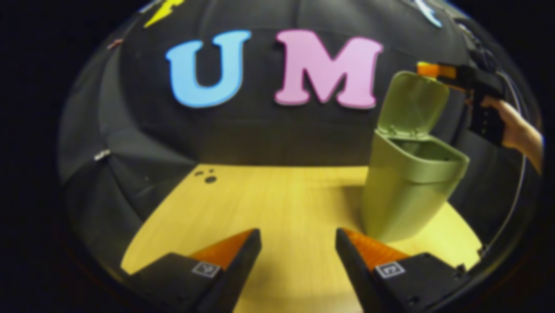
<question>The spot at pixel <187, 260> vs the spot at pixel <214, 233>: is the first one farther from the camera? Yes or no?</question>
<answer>No</answer>
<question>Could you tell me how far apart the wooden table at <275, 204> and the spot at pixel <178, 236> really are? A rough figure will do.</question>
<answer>34 centimeters</answer>
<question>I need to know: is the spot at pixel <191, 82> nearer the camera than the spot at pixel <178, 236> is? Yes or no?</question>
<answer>No</answer>
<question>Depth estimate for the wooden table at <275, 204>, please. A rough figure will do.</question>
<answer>51 centimeters</answer>
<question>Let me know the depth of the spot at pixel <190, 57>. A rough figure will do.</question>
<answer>40 centimeters</answer>
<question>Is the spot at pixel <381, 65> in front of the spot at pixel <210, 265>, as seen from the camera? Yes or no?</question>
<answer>No</answer>
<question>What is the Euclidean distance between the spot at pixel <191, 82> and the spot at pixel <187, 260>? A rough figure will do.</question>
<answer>59 centimeters</answer>
